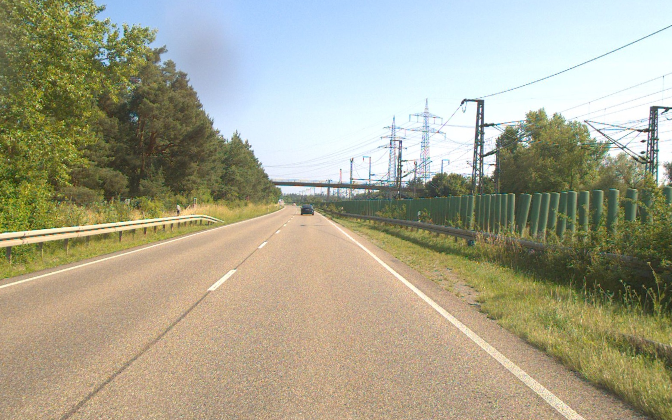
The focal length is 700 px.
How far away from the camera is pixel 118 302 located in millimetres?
10659

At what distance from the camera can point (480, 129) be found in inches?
2052

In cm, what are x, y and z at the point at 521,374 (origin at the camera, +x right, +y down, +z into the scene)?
(170, 144, 641)

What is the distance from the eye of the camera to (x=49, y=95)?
103 ft

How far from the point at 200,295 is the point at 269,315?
7.75 ft

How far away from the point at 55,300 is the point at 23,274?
4.47m

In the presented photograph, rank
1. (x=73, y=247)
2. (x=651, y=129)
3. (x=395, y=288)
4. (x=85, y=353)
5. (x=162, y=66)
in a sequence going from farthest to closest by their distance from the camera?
(x=162, y=66)
(x=651, y=129)
(x=73, y=247)
(x=395, y=288)
(x=85, y=353)

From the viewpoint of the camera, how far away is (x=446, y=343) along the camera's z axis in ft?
25.6

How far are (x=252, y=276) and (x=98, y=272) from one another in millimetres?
3518

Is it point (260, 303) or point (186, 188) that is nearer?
point (260, 303)

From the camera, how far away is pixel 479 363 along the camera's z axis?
681cm

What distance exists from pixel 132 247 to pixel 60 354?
17177 mm

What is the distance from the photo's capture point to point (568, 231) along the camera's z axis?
48.6 feet

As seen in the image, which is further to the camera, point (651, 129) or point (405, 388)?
point (651, 129)

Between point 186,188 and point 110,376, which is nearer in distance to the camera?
point 110,376

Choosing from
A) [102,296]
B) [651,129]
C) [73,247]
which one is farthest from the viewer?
[651,129]

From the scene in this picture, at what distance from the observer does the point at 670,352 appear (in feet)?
21.5

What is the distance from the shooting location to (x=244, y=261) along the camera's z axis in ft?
60.5

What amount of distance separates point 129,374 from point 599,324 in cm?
525

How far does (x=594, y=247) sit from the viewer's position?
13598 millimetres

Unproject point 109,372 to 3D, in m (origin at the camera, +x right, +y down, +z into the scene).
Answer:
(-2.03, 1.39, 6.25)

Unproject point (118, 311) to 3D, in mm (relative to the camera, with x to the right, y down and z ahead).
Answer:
(-3091, 1373, 9888)

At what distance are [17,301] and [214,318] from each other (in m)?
3.59
